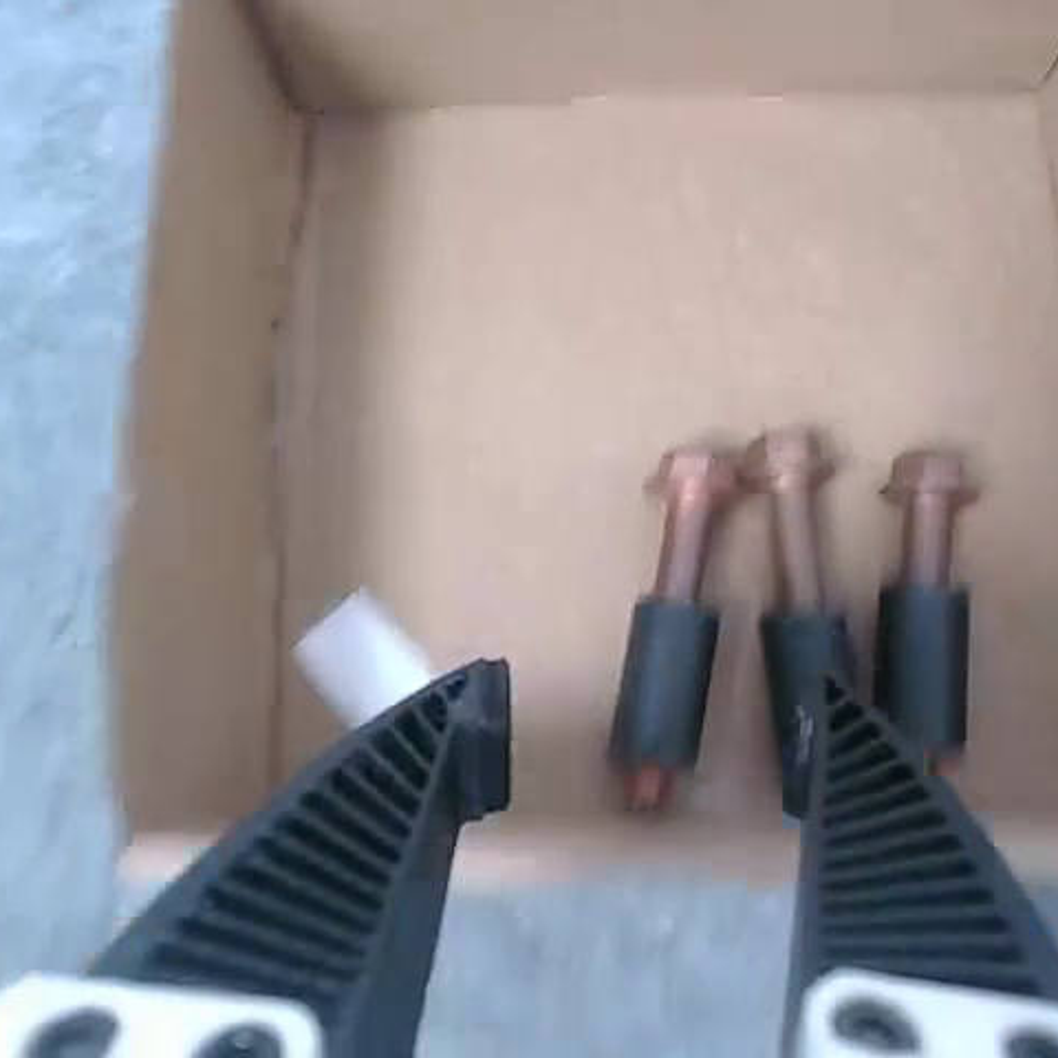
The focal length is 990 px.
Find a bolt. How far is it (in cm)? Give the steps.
Position in the image: (931, 486)
Endpoints: (900, 581), (944, 449)
Apparent span = √((944 − 900)² + (581 − 449)²) = 139 px
True span ≈ 2.9 cm
Distance = focal length × true span ÷ apparent span = 990 × 2.9 ÷ 139 = 20.7 cm
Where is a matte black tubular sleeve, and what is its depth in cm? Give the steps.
Position in the image: (666, 673)
Endpoints: (651, 763), (677, 602)
Apparent span = √((677 − 651)² + (763 − 602)²) = 163 px
True span ≈ 3.3 cm
Distance = focal length × true span ÷ apparent span = 990 × 3.3 ÷ 163 = 20.0 cm
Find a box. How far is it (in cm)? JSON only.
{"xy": [486, 252], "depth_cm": 23.6}
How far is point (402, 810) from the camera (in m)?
0.11
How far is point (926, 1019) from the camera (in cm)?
7.3
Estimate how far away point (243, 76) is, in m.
0.21
